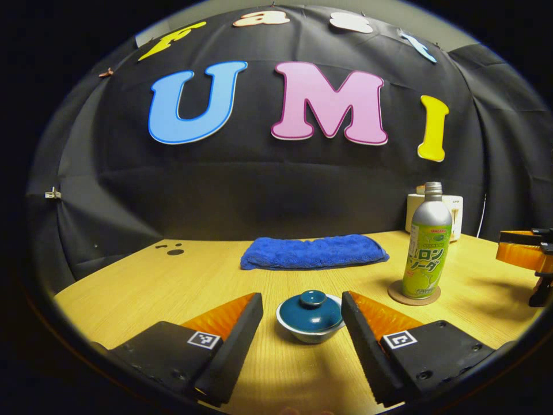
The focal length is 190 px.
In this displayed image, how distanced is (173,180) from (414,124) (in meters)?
0.789

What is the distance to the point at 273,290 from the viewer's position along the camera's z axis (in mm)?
267

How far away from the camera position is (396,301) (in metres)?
0.189

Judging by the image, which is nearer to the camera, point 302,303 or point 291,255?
point 302,303

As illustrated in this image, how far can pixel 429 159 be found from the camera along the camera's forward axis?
0.443 meters

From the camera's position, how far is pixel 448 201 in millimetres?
334

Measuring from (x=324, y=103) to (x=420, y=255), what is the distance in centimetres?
47.9

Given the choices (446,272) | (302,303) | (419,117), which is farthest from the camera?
(419,117)

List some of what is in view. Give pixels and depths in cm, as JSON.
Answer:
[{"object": "light wooden table", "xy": [175, 282], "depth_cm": 28.2}, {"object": "domed teacup lid", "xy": [310, 311], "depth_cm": 13.8}, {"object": "folded blue towel", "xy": [314, 252], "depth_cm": 37.2}]

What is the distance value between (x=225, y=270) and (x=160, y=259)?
0.207 m

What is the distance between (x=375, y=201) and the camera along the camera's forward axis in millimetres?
497

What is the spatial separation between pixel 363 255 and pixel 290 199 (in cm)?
26.1

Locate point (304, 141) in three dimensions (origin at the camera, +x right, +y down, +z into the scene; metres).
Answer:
(0.070, -0.200, 0.457)

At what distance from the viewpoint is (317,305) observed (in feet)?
0.451

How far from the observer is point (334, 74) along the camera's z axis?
0.410 meters

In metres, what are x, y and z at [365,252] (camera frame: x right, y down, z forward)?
(0.178, 0.104, 0.331)

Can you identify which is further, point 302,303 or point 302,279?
point 302,279

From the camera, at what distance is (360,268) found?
12.35 inches
